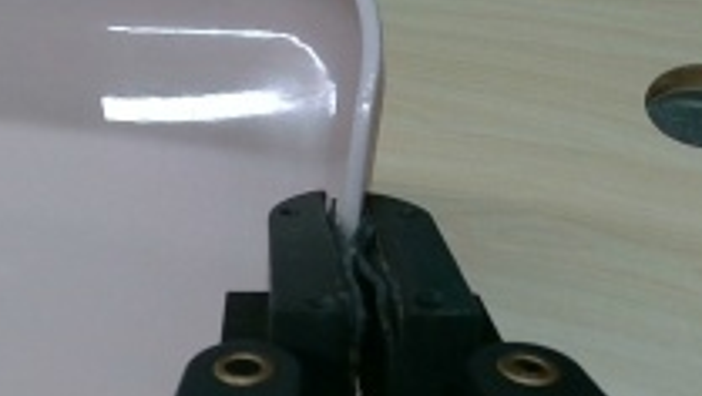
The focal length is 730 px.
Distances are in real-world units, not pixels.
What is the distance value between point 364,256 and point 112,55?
0.096 meters

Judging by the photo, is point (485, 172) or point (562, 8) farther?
point (562, 8)

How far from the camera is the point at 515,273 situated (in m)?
0.300

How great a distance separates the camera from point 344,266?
8.7 centimetres

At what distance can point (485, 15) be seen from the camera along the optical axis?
0.390 m

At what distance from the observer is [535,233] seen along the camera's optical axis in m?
0.310

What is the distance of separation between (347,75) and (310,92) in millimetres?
11

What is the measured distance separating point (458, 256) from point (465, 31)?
0.135m

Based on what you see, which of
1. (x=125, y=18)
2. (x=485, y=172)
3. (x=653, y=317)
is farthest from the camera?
(x=485, y=172)

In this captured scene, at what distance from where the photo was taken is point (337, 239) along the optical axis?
0.310 ft

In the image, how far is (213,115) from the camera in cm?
14.9

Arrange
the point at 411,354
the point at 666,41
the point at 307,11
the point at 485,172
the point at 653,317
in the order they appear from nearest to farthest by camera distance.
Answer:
the point at 411,354
the point at 307,11
the point at 653,317
the point at 485,172
the point at 666,41

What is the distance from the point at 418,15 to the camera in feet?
1.306

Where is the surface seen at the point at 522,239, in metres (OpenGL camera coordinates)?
(0.070, -0.017, -0.309)

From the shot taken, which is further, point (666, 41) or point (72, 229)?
point (666, 41)

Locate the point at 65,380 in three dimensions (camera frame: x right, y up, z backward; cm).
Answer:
(-6.3, -4.0, -15.5)

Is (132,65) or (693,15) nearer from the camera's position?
(132,65)

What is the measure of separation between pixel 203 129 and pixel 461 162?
203 millimetres

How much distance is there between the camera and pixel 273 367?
69 millimetres

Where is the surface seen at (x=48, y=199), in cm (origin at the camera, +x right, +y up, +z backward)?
(-6.9, 0.0, -16.2)

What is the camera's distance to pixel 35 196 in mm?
163

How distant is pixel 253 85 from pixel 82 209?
0.165ft

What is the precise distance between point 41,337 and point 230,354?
0.106 m
